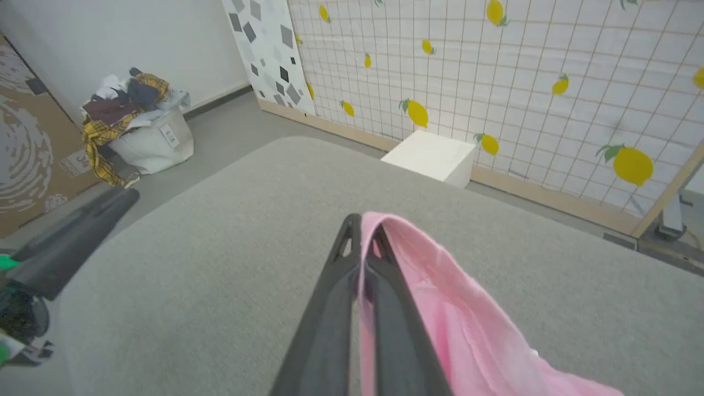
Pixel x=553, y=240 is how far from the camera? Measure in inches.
12.9
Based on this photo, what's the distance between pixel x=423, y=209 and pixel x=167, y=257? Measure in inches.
14.9
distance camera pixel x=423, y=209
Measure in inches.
15.3
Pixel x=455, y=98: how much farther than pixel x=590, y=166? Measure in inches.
5.8
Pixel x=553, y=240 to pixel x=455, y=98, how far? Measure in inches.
24.4
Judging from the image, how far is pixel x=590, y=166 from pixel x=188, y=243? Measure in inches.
35.9
